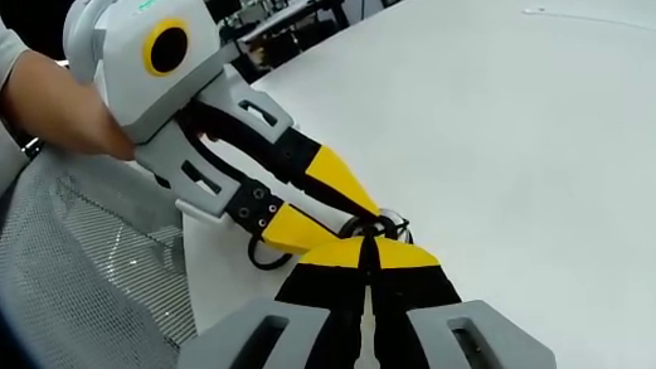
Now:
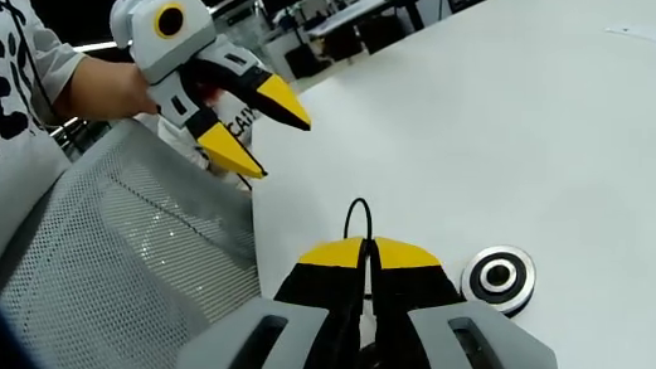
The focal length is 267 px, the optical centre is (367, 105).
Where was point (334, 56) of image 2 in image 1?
[273, 63]
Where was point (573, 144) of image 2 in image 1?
[469, 114]
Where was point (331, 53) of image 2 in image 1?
[271, 61]
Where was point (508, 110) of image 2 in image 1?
[409, 91]
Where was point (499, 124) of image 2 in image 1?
[399, 103]
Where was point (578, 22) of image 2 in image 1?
[495, 8]
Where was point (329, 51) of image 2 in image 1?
[268, 59]
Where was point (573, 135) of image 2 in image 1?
[471, 106]
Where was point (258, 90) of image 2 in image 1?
moved
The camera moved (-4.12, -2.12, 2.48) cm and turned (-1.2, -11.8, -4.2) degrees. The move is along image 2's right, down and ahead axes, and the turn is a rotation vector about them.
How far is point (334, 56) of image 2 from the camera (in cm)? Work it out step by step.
Match in image 1: (273, 63)
Lens distortion: small
Corrected for the turn = (273, 63) rotated by (1.2, 11.8, 4.2) degrees = (334, 55)
Parallax in y = 55 − 56 = -1 px, too small to triangulate
Depth by eye ≈ 339.3 cm
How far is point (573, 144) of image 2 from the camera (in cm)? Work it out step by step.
Match in image 1: (469, 114)
Lens distortion: too large to triangulate
Depth by eye ≈ 17.3 cm
